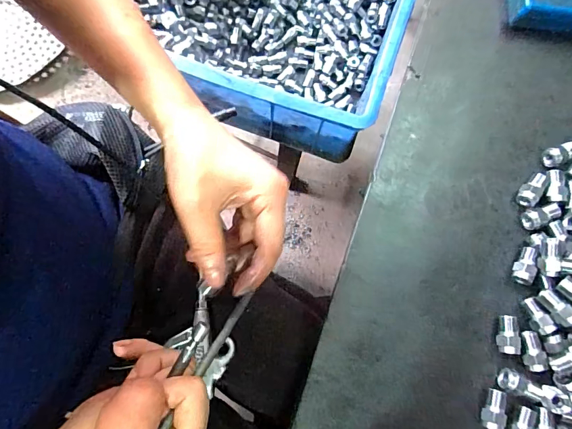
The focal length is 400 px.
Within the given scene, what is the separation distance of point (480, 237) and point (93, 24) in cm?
33.8

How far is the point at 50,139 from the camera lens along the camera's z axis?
42.0 cm

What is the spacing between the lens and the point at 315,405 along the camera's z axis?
30.2cm

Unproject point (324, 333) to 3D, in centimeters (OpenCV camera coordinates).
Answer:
(3.1, 9.5, 31.7)

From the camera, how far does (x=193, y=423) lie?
21.9cm

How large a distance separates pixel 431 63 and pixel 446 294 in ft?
0.711

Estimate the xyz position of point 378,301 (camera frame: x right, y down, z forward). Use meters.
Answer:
(0.076, 0.071, 0.325)

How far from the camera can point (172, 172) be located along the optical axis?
239 millimetres

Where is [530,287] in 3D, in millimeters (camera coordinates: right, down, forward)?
(198, 59, 322)

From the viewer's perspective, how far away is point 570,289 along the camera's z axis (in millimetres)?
300

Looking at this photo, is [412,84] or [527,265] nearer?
[527,265]

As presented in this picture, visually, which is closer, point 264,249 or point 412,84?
point 264,249

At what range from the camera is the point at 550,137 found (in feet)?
1.192

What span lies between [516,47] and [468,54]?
0.048m

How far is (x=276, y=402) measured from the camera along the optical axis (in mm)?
377

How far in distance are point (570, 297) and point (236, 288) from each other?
9.84 inches

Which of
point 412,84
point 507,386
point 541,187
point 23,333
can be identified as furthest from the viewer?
point 412,84

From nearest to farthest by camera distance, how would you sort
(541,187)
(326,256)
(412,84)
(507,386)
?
1. (507,386)
2. (541,187)
3. (412,84)
4. (326,256)

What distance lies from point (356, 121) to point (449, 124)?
0.360ft

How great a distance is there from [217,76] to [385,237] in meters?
0.267

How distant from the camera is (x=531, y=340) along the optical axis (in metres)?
0.311

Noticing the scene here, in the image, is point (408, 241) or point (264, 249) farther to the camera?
point (408, 241)

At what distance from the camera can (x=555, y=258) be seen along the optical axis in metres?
0.313
